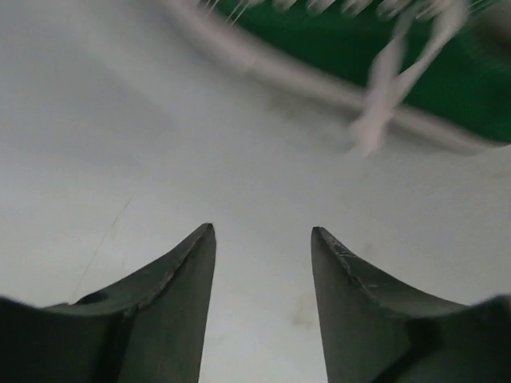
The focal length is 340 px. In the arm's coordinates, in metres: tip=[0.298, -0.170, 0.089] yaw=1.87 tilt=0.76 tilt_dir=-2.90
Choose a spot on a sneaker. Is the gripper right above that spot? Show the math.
Sneaker: at (497, 77)
Spot straight below the gripper: (254, 202)
Error right in the picture: about 0.131 m
Error up in the picture: about 0.075 m
Picture right, in the arm's axes = (cos(yaw), sin(yaw)) = (cos(1.87), sin(1.87)) = (-0.295, 0.956)
Picture up, in the arm's axes = (-sin(yaw), cos(yaw)) = (-0.956, -0.295)
Move = error right * picture right + error up * picture up = 0.131 * (-0.295, 0.956) + 0.075 * (-0.956, -0.295) = (-0.110, 0.103) m
Target = tip + move = (0.298, -0.170) + (-0.110, 0.103) = (0.188, -0.067) m
Distance to move = sqrt((-0.110)^2 + 0.103^2) = 0.151 m
Lined up (within 0.02 m)? 0.151 >= 0.02, so no
